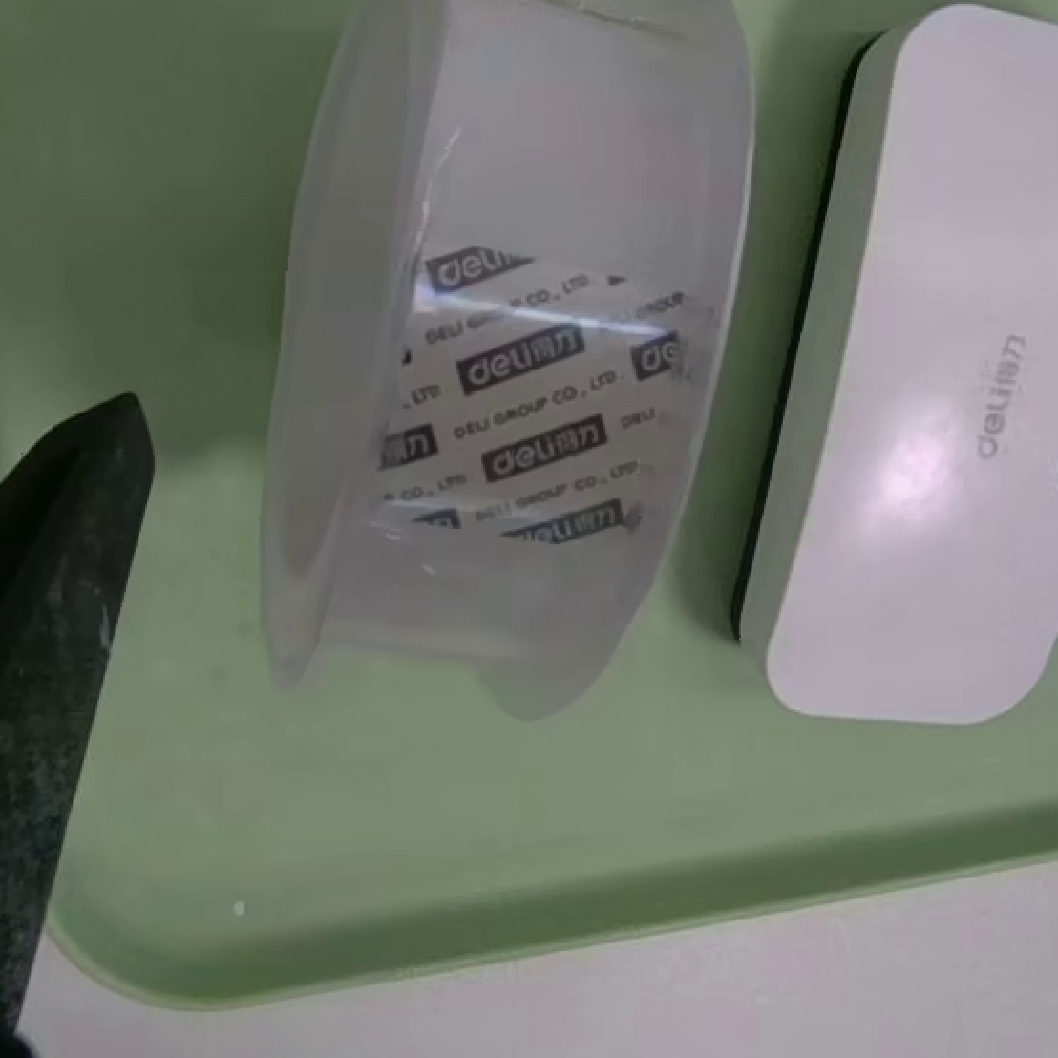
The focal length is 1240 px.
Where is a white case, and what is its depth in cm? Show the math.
Position in the image: (971, 356)
Edges: (886, 721), (1041, 20)
Size in the image = sqrt((1041 - 886)^2 + (721 - 20)^2) = 718 px
Physical size: about 12.9 cm
Distance = focal length * physical size / size in the image = 1240 * 12.9 / 718 = 22.3 cm
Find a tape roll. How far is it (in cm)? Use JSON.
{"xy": [495, 356], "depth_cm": 12.4}
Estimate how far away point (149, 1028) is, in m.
0.24
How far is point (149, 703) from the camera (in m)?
0.23
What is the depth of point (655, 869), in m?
0.26
